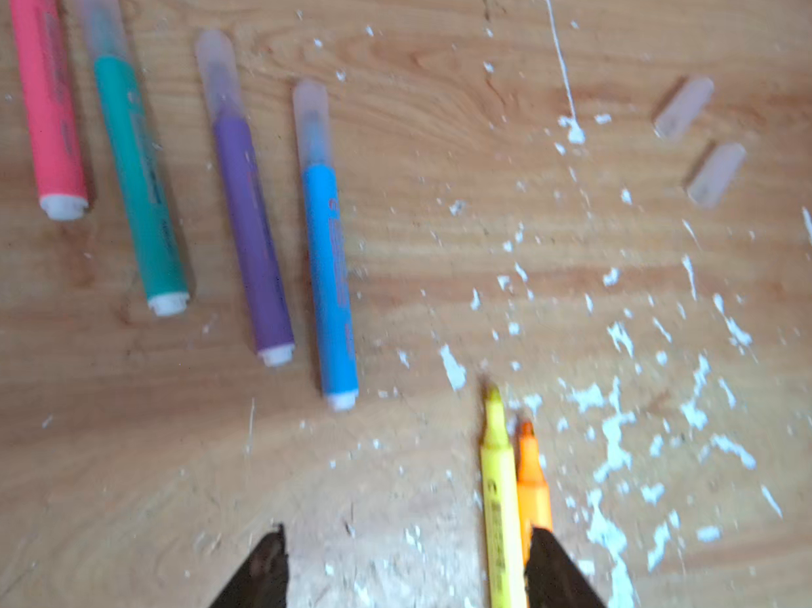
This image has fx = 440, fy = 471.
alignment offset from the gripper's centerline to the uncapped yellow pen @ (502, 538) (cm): 4.8 to the right, then 8.8 down
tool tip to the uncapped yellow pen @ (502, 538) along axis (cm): 7.0
